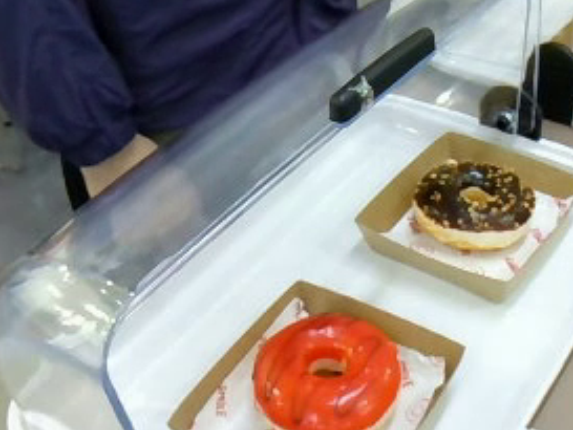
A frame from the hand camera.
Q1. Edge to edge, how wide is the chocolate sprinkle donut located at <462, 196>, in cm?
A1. approx. 9.2 centimeters

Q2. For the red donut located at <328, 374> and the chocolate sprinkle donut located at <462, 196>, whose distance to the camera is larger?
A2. the chocolate sprinkle donut

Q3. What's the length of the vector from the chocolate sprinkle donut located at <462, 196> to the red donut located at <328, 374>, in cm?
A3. approx. 19.5 centimeters

